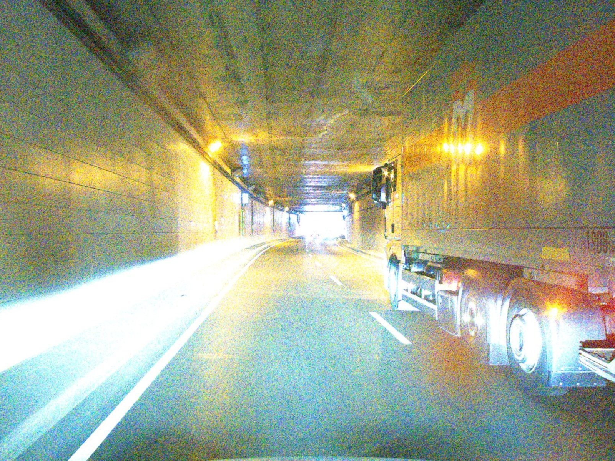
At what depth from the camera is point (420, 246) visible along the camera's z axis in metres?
10.2

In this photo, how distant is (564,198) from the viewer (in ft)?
16.8

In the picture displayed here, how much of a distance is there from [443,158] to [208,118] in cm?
1075

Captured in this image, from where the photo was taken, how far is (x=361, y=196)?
167 ft

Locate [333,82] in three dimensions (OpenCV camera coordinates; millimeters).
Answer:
(578, -3147, 13840)

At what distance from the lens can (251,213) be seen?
49158mm

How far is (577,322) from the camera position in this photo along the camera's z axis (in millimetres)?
5367

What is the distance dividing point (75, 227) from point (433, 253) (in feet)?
17.0

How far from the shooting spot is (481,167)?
717 cm

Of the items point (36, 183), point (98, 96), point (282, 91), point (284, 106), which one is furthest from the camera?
point (284, 106)

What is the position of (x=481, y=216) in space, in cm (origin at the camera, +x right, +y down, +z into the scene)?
(198, -15, 708)

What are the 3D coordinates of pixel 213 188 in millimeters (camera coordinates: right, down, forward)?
(-3610, -1544, 23723)

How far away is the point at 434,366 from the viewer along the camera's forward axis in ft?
23.7

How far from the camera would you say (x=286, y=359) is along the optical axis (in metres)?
7.46

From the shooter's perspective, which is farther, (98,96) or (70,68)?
(98,96)

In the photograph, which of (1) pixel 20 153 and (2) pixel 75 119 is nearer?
(1) pixel 20 153

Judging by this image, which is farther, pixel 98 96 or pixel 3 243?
pixel 98 96

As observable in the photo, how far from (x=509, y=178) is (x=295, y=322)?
16.1 feet

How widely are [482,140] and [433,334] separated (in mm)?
3302

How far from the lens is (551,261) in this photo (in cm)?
547

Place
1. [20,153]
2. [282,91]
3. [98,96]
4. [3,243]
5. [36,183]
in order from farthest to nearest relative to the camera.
1. [282,91]
2. [98,96]
3. [36,183]
4. [20,153]
5. [3,243]

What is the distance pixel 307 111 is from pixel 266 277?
5.21 meters

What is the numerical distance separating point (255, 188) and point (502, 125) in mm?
39637
